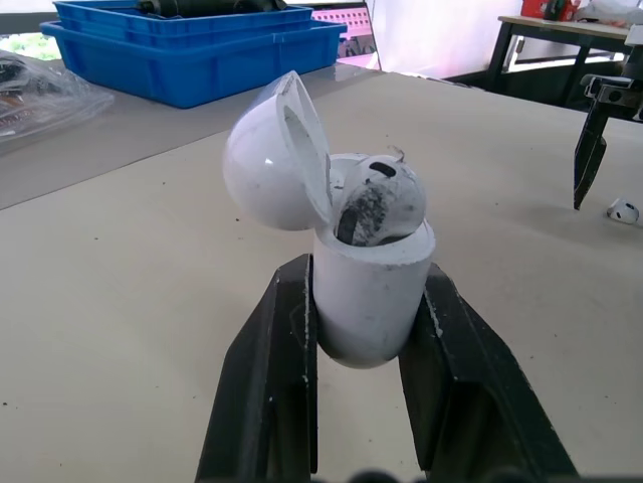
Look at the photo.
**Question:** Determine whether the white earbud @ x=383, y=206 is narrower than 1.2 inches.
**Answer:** Yes

